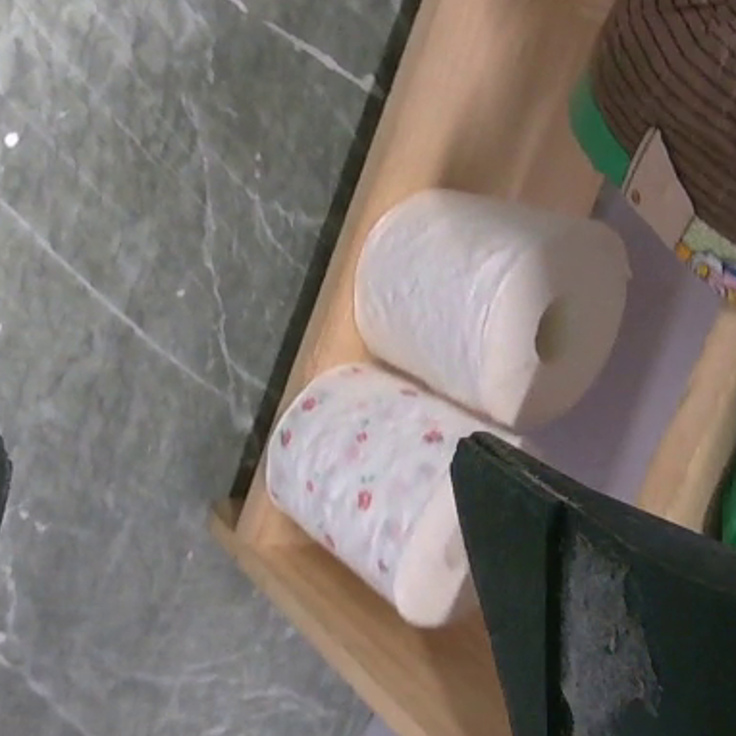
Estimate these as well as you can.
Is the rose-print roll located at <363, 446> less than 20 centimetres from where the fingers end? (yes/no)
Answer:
No
